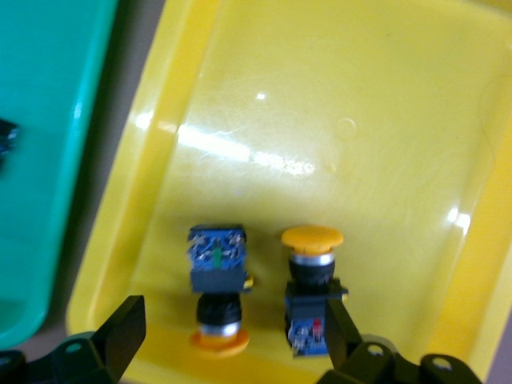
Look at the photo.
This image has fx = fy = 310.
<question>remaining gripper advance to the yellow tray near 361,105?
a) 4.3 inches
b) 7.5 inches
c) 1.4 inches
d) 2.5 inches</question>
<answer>d</answer>
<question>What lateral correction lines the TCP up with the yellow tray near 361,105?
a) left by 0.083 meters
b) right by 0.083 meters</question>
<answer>b</answer>
